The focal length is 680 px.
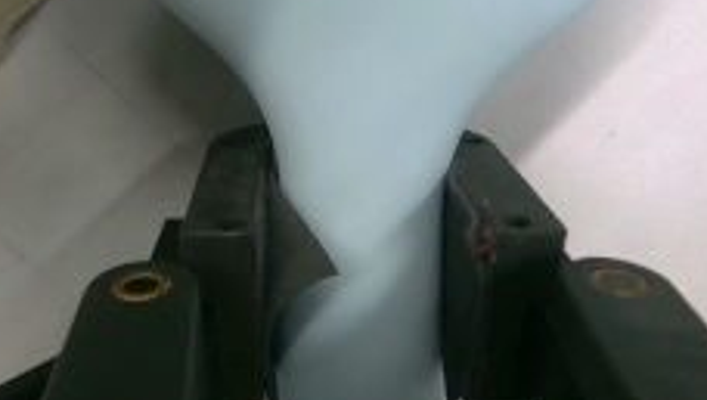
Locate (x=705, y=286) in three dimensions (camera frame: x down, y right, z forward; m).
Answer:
(0.014, 0.057, 0.112)

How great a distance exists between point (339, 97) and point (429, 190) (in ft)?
0.056

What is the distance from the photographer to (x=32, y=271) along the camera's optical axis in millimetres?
105

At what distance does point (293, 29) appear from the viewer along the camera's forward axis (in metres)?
0.072

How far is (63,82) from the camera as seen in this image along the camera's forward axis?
0.106 meters

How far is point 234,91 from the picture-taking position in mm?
108

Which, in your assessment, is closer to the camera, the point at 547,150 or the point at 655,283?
the point at 655,283

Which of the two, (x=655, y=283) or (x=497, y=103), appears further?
(x=497, y=103)

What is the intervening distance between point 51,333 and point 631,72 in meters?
0.102

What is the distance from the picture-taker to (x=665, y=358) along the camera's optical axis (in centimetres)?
6.3

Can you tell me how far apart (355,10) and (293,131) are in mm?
16

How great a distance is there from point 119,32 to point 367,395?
69 mm

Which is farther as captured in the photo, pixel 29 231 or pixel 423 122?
pixel 29 231

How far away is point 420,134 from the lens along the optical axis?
0.259 feet

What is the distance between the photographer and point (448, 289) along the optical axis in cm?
8.6

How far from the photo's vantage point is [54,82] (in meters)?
0.106

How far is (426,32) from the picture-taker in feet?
0.240

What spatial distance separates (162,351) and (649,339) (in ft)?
0.153

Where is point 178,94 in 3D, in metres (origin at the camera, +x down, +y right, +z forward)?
(-0.017, -0.028, 0.107)

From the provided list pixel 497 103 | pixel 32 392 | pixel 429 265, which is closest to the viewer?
pixel 32 392

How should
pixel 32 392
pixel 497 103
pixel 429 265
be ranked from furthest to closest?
pixel 497 103
pixel 429 265
pixel 32 392

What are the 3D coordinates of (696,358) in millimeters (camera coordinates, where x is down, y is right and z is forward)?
(15, 32, 64)

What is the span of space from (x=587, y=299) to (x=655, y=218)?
0.046 meters
